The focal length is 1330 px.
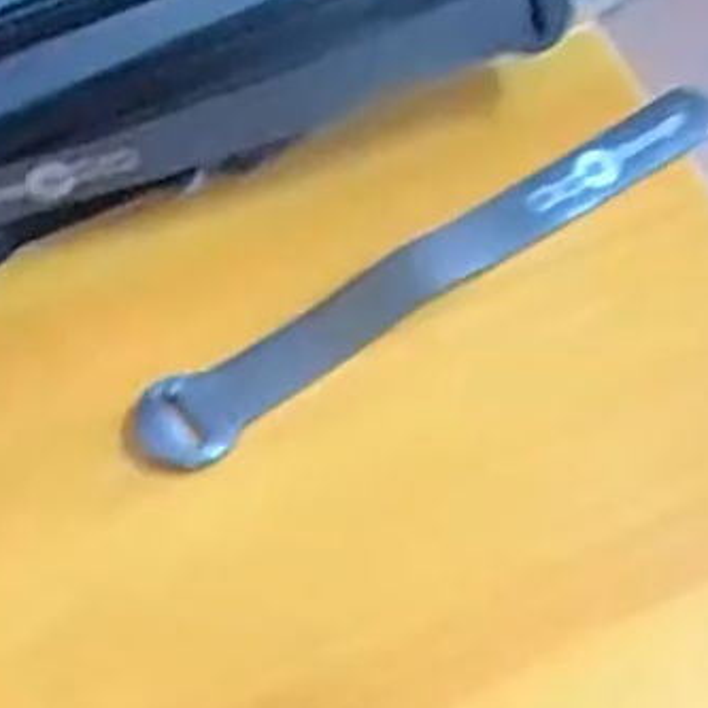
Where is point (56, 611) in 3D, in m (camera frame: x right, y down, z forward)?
(-0.079, 0.068, 0.352)

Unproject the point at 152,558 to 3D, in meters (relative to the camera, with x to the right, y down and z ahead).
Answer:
(-0.054, 0.055, 0.358)

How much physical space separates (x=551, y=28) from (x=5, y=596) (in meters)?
0.225

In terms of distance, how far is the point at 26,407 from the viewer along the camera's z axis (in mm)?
381

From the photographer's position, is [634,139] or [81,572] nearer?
[81,572]

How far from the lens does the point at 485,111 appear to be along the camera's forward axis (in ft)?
1.390

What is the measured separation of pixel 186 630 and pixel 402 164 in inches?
6.34

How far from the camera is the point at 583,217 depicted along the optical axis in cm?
39.7

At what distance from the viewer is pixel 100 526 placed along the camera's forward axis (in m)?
0.362

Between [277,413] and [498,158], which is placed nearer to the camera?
[277,413]

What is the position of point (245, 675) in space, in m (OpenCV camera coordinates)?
(-0.028, 0.084, 0.345)

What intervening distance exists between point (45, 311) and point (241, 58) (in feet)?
0.306

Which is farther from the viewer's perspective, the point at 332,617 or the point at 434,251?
the point at 434,251

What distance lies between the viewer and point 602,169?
0.408 m

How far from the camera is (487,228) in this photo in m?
0.396

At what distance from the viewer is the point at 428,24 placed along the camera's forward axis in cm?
39.0

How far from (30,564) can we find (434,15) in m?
0.192

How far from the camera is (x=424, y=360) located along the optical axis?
376 millimetres

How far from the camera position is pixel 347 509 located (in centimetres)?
35.8

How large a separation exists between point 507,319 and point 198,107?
10.6cm

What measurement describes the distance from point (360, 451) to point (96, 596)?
80 millimetres
